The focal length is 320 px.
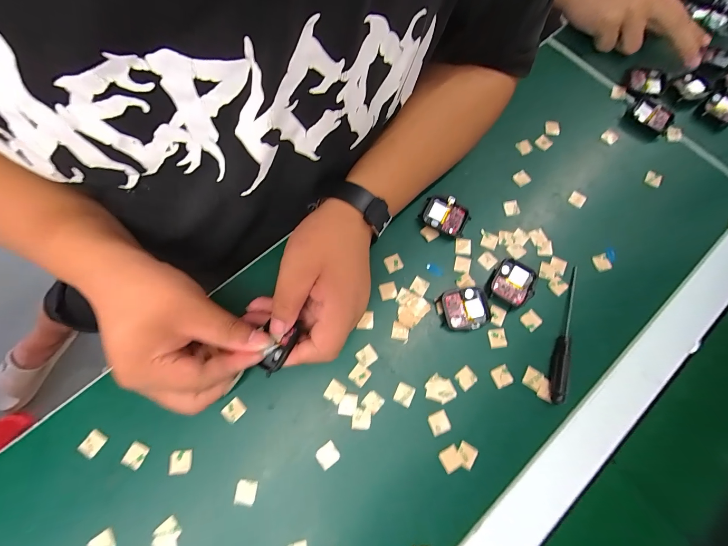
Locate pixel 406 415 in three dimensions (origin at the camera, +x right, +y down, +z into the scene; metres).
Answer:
(0.037, 0.125, 0.278)

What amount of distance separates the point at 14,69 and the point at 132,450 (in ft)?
0.892

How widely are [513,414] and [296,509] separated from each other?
7.78 inches

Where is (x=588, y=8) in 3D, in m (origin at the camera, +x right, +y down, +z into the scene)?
(0.280, -0.330, 0.397)

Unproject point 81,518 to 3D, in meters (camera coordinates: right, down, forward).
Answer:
(-0.225, 0.196, 0.254)

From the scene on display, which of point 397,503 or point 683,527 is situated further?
point 683,527

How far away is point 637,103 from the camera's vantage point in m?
0.377

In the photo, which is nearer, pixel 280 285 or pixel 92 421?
pixel 280 285

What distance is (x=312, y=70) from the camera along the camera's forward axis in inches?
7.64

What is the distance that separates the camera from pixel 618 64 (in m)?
0.399

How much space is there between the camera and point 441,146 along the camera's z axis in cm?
30.6

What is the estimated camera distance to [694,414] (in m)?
0.737

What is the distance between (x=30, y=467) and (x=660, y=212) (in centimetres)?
72.9

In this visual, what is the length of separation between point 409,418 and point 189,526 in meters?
0.193

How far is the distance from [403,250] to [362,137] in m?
0.118

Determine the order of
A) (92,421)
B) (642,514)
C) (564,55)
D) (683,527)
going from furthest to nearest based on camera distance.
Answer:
(642,514) > (683,527) > (564,55) > (92,421)

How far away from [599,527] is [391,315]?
4.137ft

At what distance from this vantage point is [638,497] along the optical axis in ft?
2.995

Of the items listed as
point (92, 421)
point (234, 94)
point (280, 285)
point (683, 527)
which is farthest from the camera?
point (683, 527)

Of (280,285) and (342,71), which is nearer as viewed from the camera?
(342,71)

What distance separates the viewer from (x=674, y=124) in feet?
1.215

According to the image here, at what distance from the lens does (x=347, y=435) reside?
10.70 inches

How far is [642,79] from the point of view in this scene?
0.387 m
